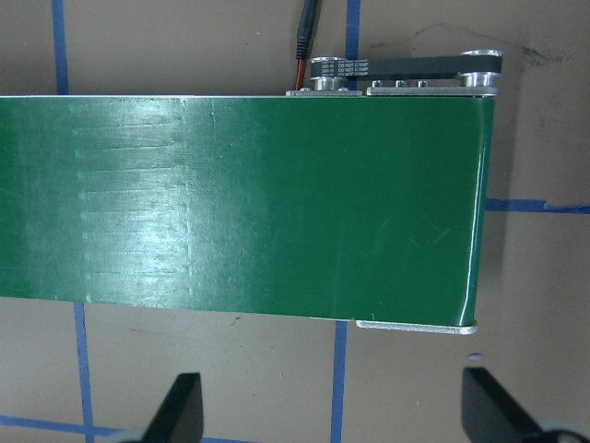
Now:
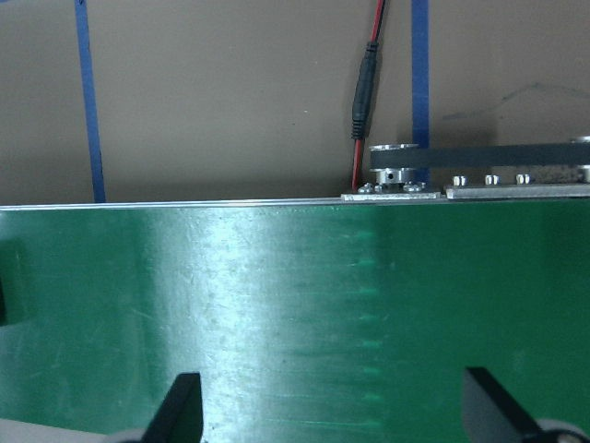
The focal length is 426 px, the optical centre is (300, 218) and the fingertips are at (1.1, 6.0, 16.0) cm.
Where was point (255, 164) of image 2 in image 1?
[212, 76]
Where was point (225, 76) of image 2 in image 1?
out of view
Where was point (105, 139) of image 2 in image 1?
[71, 49]
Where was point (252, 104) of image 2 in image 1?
[211, 24]
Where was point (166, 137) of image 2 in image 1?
[130, 49]
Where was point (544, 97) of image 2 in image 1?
[447, 34]
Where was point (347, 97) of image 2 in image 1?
[293, 23]
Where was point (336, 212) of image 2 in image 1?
[278, 104]
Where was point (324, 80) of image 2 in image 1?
[275, 7]
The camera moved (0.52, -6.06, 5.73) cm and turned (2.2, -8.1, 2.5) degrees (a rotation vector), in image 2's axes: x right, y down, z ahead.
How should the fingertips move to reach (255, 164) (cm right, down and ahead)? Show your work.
Match in image 1: (212, 76)
Lens distortion: small
Without the rotation = (212, 76) rotated by (-2.2, 8.1, -2.5) degrees = (269, 99)
Disparity in y = 99 − 164 = -65 px
Pixels from centre = 99 − 218 = -119 px
Depth = (focal length × move down − pixels from centre × move ahead) ÷ disparity = (426 × (-6.06) − (-119) × 5.73) ÷ (-65) = (-2581.56 − (-681.87)) ÷ (-65) = -1899.69 ÷ (-65) = 29.2 cm
Right of the camera = (x − centre x) × depth ÷ focal length = (255 − 300) × 29.2 ÷ 426 = -3.1 cm
Down from the camera = (y − centre y) × depth ÷ focal length = (164 − 218) × 29.2 ÷ 426 = -3.7 cm
From the fingertips = (right, down, depth) − fingertips = (-3.1, -3.7, 29.2) − (1.1, 6.0, 16.0) = (-4.2, -9.7, 13.2) cm
Between the fingers? no
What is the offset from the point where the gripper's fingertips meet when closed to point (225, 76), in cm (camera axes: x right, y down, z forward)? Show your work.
Match in image 1: out of view, so can't triangulate
Estimated depth ≈ 29.5 cm
Right of the camera = (x − centre x) × depth ÷ focal length = (225 − 300) × 29.5 ÷ 426 = -5.2 cm
Down from the camera = (y − centre y) × depth ÷ focal length = (76 − 218) × 29.5 ÷ 426 = -9.8 cm
From the fingertips = (right, down, depth) − fingertips = (-5.2, -9.8, 29.5) − (1.1, 6.0, 16.0) = (-6.3, -15.8, 13.5) cm
Between the fingers? no
